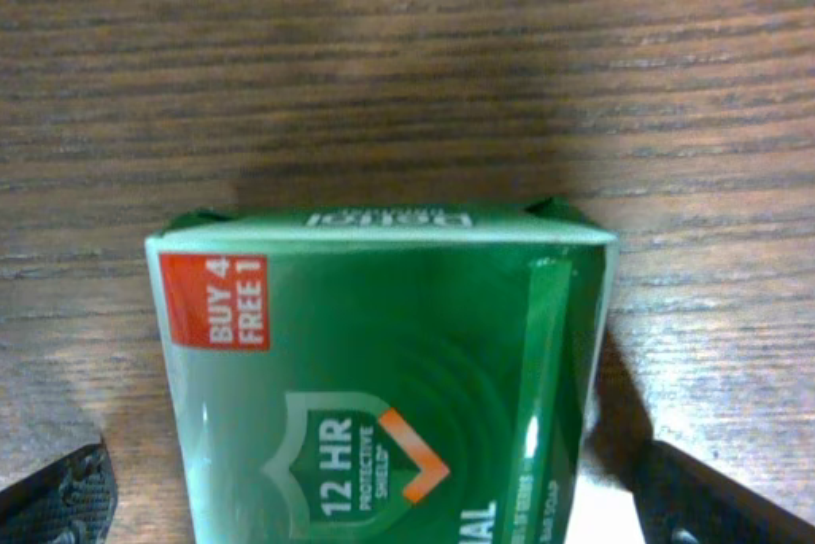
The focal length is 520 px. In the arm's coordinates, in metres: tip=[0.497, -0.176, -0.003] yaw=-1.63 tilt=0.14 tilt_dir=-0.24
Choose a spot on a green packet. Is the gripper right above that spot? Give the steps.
Green packet: at (382, 333)
Going straight down, the gripper lands at: (359, 461)
Gap right in the image ≈ 0.002 m
Gap up in the image ≈ 0.038 m
Image right, in the arm's axes = (cos(yaw), sin(yaw)) = (cos(-1.63), sin(-1.63)) = (-0.059, -0.998)
Image up, in the arm's axes = (-sin(yaw), cos(yaw)) = (0.998, -0.059)
Move = gap right × image right + gap up × image up = 0.002 × (-0.059, -0.998) + 0.038 × (0.998, -0.059) = (0.038, -0.004) m
Goal = tip + move = (0.497, -0.176) + (0.038, -0.004) = (0.535, -0.180) m
Distance to move = √(0.038² + (-0.004)²) = 0.038 m
Lined up (within 0.02 m)? 0.038 ≥ 0.02, so no
